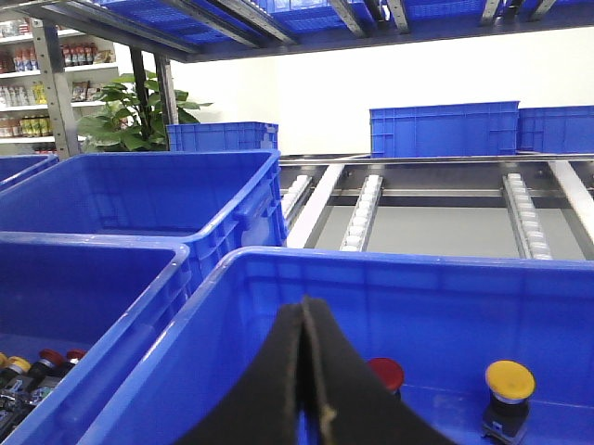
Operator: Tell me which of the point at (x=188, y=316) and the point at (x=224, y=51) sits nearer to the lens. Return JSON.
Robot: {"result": "point at (x=188, y=316)"}
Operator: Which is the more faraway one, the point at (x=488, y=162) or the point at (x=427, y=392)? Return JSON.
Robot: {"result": "point at (x=488, y=162)"}
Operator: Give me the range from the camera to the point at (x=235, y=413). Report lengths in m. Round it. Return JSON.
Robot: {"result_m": 0.07}
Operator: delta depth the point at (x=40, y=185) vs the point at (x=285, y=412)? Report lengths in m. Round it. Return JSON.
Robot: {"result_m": 0.74}
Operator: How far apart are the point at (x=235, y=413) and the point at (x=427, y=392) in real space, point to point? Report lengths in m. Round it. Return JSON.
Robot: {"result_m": 0.47}
